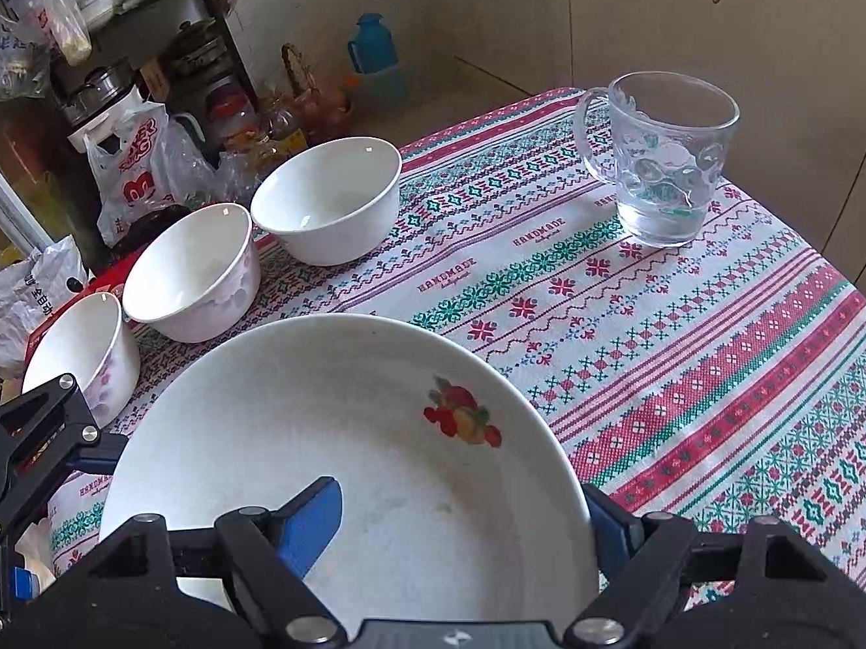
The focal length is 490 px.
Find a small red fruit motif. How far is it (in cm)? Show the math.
Location: (457, 411)
Edges: (431, 400), (500, 433)
Size in pixels = sqrt((500 - 431)^2 + (433 - 400)^2) = 76 px
Actual size: about 2.3 cm
Distance = focal length * actual size / size in pixels = 490 * 2.3 / 76 = 14.8 cm
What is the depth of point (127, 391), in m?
0.28
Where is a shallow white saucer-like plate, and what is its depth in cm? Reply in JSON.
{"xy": [474, 528], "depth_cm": 13.9}
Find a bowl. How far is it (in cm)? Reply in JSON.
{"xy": [329, 205], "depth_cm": 35.1}
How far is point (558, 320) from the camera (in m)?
0.28
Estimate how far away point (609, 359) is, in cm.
25.7
